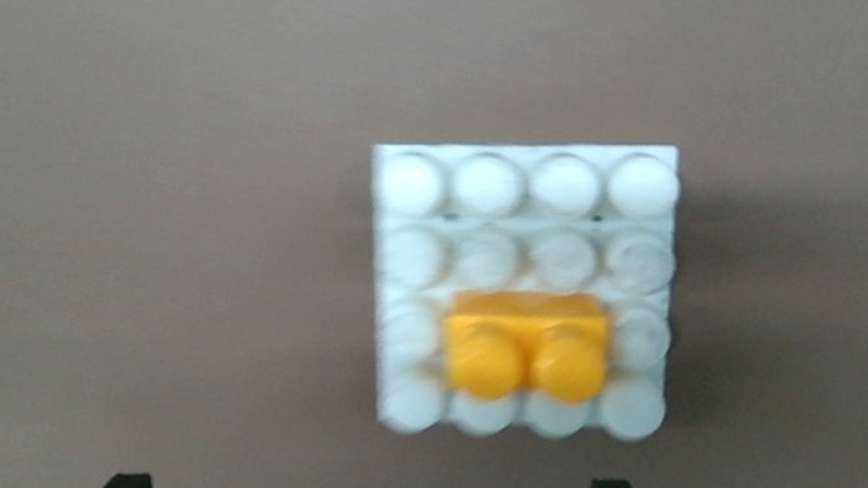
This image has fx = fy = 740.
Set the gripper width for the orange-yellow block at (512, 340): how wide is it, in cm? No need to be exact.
Around 4 cm, I'd say.
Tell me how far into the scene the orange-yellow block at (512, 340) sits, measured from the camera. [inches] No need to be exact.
11 in, roughly.
